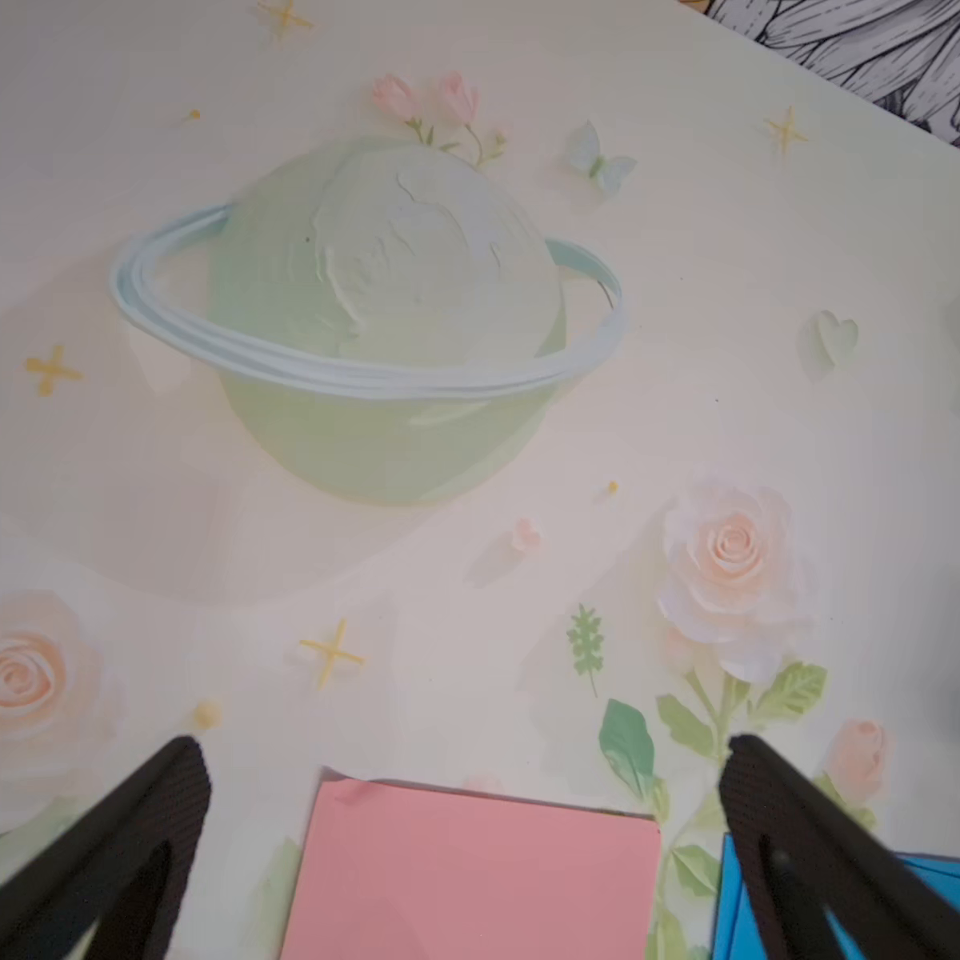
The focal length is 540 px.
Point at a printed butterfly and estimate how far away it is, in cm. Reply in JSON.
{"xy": [602, 168], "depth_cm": 31.8}
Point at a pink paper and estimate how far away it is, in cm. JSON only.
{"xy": [437, 874], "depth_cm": 26.6}
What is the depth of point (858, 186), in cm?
36.3
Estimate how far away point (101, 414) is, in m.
0.251
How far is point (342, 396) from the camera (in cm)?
27.6
